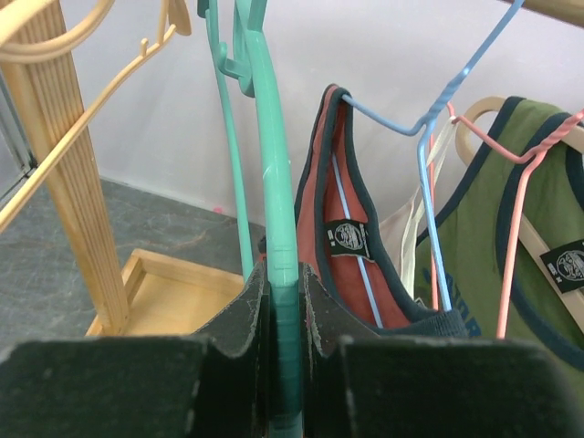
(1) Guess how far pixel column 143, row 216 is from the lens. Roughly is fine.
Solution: Roughly 69 cm
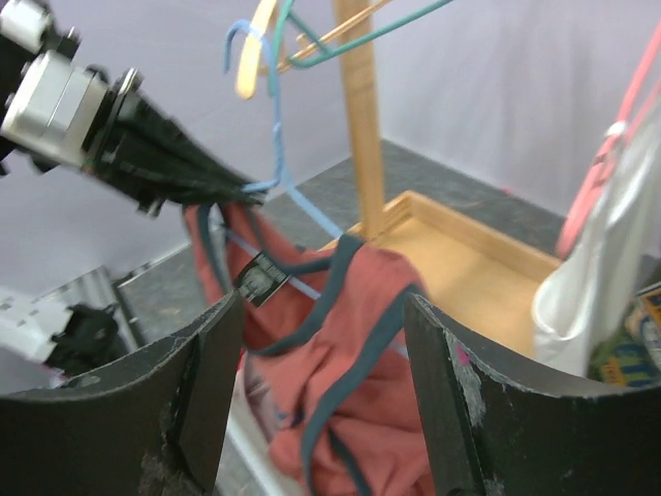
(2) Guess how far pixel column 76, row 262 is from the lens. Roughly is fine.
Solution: Roughly 80 cm
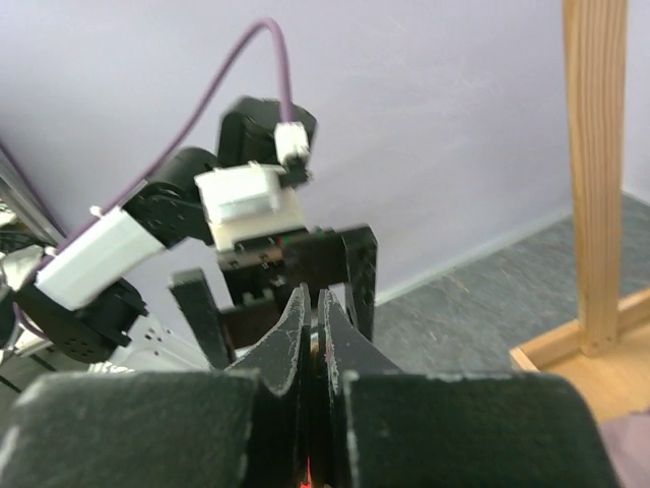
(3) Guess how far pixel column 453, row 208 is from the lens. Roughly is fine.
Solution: Roughly 83 cm
